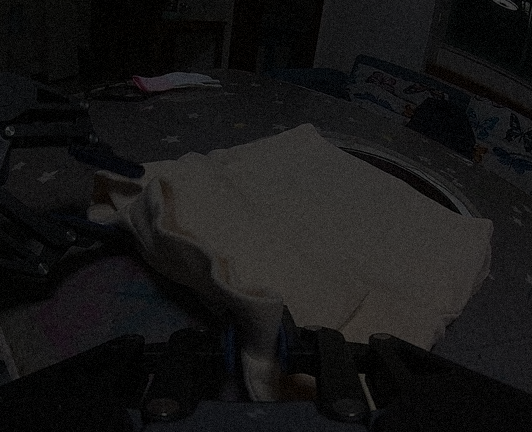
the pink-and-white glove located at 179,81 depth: 57 cm
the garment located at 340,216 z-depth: 27 cm
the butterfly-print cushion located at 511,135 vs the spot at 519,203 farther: the butterfly-print cushion located at 511,135
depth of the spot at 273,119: 48 cm
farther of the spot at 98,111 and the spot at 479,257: the spot at 98,111
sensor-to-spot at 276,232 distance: 22 cm
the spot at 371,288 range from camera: 19 cm
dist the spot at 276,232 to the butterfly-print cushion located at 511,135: 175 cm
